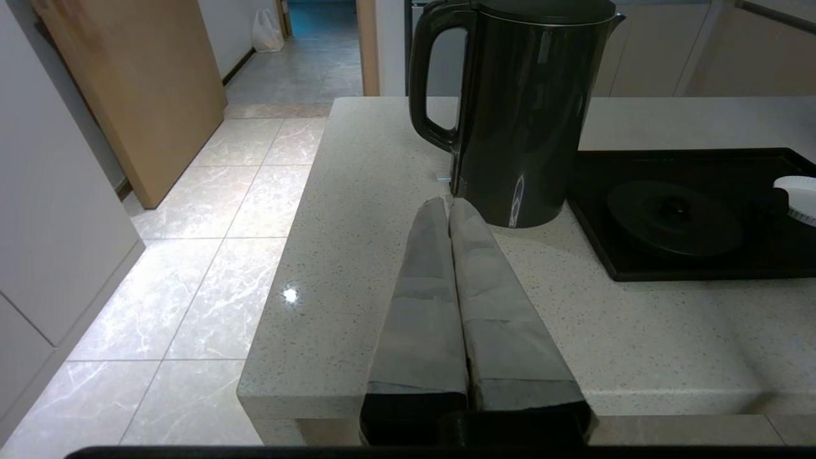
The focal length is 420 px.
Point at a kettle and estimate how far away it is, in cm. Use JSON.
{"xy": [537, 39], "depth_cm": 35.3}
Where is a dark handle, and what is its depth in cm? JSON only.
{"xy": [443, 21], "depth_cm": 38.9}
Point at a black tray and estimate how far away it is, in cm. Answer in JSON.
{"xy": [732, 174], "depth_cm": 55.7}
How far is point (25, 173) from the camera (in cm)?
122.9
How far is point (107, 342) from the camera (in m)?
1.41
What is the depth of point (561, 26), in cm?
34.2
